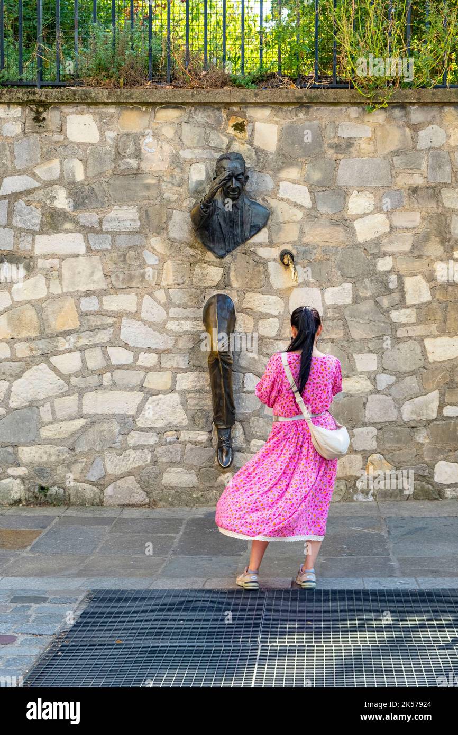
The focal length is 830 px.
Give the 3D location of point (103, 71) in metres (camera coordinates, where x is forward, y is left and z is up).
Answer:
(6.33, 0.96, 2.26)

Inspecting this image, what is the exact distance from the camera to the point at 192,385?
625 cm

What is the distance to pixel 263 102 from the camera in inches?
238

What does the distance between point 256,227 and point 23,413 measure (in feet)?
7.39

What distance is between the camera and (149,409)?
625 cm

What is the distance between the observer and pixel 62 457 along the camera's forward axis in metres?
6.30

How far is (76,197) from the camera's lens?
616 centimetres

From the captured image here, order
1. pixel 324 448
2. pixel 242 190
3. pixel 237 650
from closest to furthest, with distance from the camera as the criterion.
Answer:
pixel 237 650 → pixel 324 448 → pixel 242 190

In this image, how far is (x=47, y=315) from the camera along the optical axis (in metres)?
6.22

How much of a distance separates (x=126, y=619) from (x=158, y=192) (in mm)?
3240

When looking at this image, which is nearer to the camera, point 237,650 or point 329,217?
point 237,650

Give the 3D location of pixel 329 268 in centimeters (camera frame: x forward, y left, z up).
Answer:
(617, -75, 74)

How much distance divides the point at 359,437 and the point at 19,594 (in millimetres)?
2819

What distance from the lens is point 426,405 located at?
6.25 meters

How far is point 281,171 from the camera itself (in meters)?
6.14

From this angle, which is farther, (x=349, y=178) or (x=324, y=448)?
(x=349, y=178)

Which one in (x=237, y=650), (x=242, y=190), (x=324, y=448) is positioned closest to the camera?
(x=237, y=650)

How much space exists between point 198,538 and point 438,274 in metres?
2.62

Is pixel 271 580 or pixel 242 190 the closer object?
pixel 271 580

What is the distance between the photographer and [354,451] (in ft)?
20.5

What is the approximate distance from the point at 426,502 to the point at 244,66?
12.0 ft

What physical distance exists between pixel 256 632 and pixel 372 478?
2.52 meters

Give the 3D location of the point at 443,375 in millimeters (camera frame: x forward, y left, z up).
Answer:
(6230, -1615, -58)
